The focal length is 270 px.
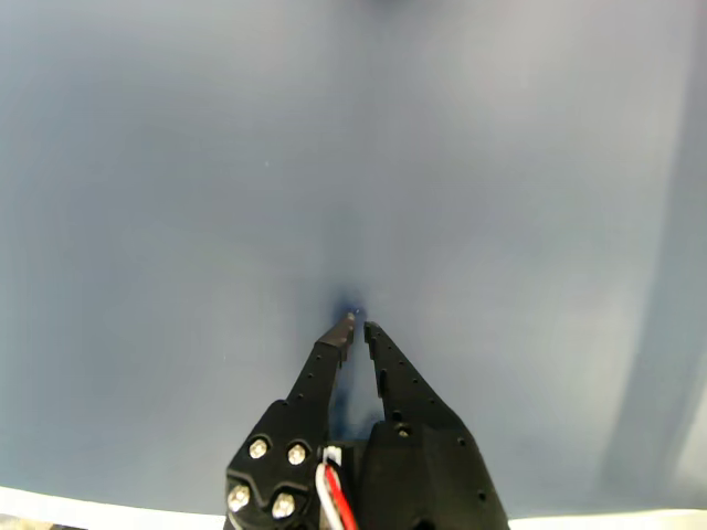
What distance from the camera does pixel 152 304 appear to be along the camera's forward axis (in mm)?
160

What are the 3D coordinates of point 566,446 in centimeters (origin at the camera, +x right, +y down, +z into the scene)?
(14.6, 12.0, 17.8)

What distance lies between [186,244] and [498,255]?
182mm

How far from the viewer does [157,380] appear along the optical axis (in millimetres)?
166

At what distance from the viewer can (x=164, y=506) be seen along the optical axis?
0.177 meters

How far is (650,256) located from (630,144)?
0.069 meters

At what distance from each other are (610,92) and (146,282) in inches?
11.52

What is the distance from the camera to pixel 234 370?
6.56 inches

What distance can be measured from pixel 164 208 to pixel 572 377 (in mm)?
268

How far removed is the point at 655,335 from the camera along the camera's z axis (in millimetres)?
170

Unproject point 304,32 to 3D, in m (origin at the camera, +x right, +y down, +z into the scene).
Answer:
(-0.023, -0.128, 0.149)

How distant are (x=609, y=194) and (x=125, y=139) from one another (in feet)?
0.917

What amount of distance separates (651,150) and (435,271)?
0.485ft

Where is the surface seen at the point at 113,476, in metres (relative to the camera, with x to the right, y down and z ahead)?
(-0.151, 0.137, 0.174)

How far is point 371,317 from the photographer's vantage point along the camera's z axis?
16.4 centimetres

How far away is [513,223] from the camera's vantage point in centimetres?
15.9

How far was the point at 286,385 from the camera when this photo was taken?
16.9cm

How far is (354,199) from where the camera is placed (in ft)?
0.510
